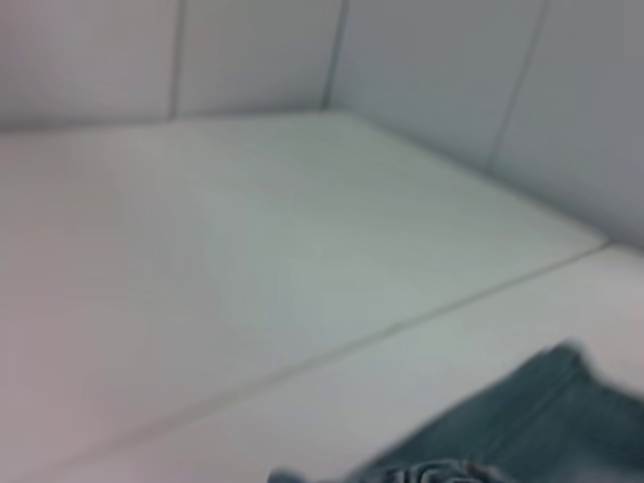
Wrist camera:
The z-distance from the camera to the surface at 187,421 is 45 centimetres.
The z-distance from the camera to the surface at 470,165 is 105 centimetres.
The surface at 183,259 and the surface at 579,458 are 41 centimetres apart.
